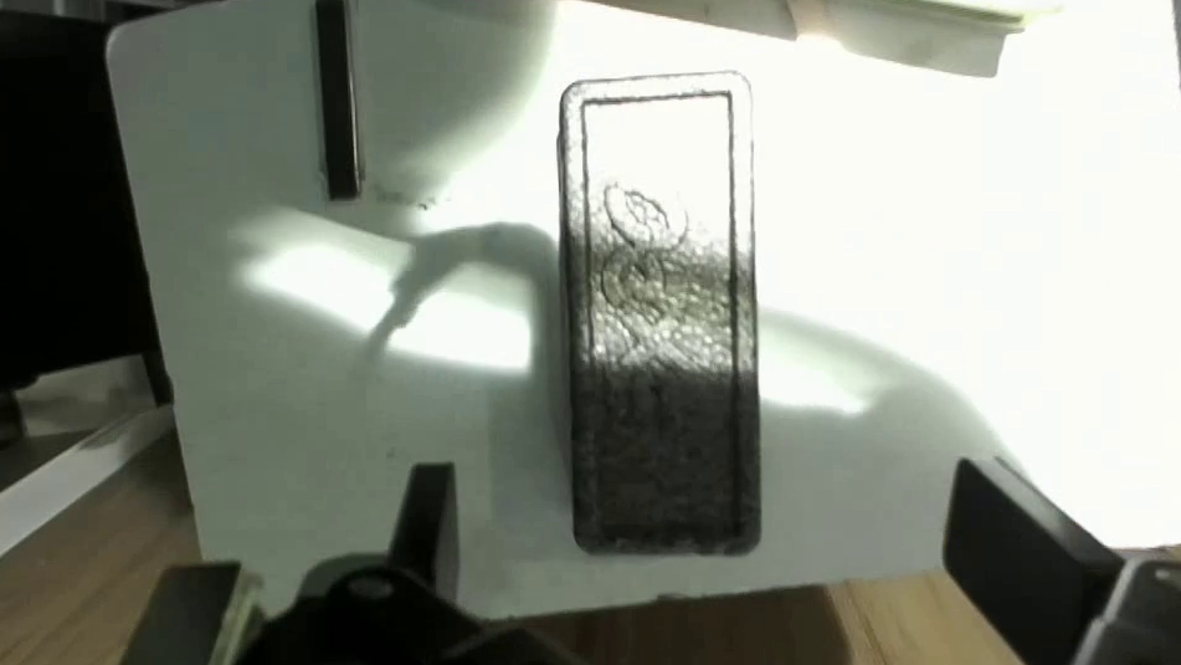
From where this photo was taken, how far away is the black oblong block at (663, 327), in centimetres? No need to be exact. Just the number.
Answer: 25
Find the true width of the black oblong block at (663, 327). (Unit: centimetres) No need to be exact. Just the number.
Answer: 5
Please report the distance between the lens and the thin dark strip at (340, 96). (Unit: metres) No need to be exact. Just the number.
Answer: 0.28
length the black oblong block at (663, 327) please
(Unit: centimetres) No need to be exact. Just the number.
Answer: 13
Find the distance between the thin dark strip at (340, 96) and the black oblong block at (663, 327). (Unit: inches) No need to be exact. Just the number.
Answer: 5
